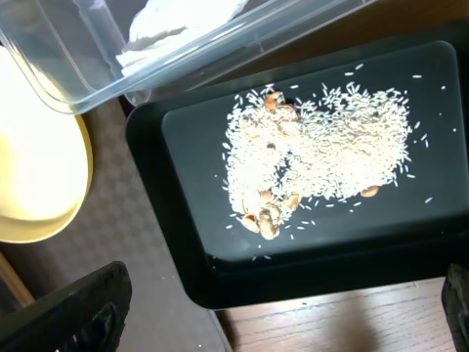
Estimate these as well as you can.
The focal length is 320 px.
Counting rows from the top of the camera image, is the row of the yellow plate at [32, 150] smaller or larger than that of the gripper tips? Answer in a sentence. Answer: The row number is smaller for the yellow plate at [32, 150].
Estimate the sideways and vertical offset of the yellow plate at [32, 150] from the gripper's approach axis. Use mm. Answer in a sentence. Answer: The alignment correction needed for the yellow plate at [32, 150] in gripper coordinates is 240 mm left and 32 mm down.
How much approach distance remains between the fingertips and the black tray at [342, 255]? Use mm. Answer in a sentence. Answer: For the fingertips to be even with the black tray, the arm must advance 168 mm.
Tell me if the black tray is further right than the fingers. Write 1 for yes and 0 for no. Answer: 1
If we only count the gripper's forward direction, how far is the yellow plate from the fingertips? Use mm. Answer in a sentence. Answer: Moving straight along its axis, the tool tip reaches the level of the yellow plate after 208 mm.
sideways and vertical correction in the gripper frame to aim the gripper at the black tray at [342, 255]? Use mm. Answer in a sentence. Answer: Aligning the claw with the black tray at [342, 255] in the gripper's own frame takes 55 mm right and 122 mm down.
